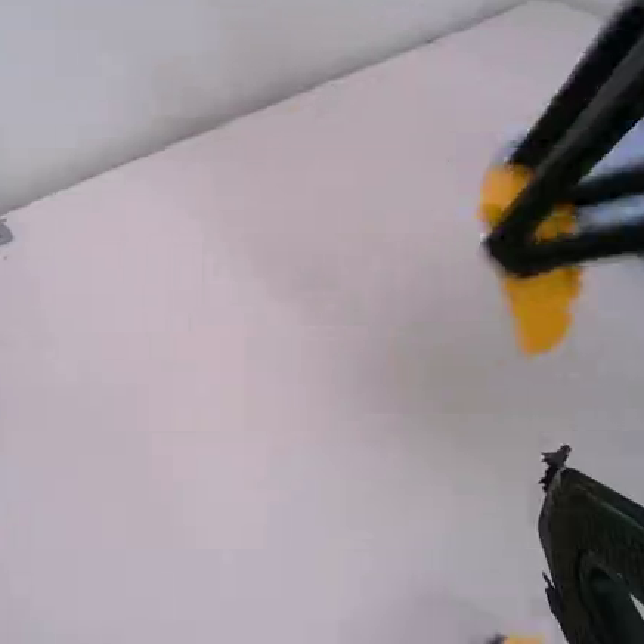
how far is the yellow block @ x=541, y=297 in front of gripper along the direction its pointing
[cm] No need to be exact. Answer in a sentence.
Depth-wise, along the approach, the yellow block @ x=541, y=297 lies in front of the fingers by 11 cm.

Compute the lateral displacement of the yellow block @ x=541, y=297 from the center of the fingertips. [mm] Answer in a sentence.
Compared with the fingertips, the yellow block @ x=541, y=297 sits off to the side by 98 mm right.

